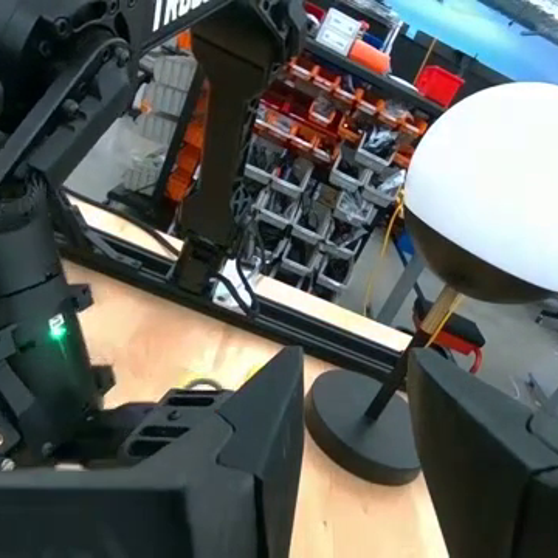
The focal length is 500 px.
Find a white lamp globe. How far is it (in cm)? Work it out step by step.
Position in the image: (521, 179)
Edges: (521, 82), (521, 301)
Span in the image = 301 - 82 = 219 px
True span ≈ 18.5 cm
Depth = focal length * true span / span in the image = 500 * 18.5 / 219 = 42.2 cm
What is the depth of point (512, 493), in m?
0.062
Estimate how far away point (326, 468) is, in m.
0.493
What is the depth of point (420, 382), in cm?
9.4
